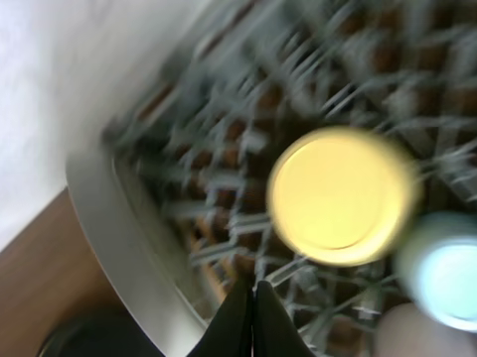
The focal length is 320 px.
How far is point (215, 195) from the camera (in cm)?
37.3
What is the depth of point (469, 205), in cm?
27.0
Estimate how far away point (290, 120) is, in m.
0.337
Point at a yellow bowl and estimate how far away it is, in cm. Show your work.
Location: (344, 184)
Opposite edges: (276, 163), (401, 225)
Apparent span = √((401 − 276)² + (225 − 163)²) = 140 px
Physical span ≈ 10.3 cm
Distance from the camera = focal length × physical span ÷ apparent span = 320 × 10.3 ÷ 140 = 23.5 cm
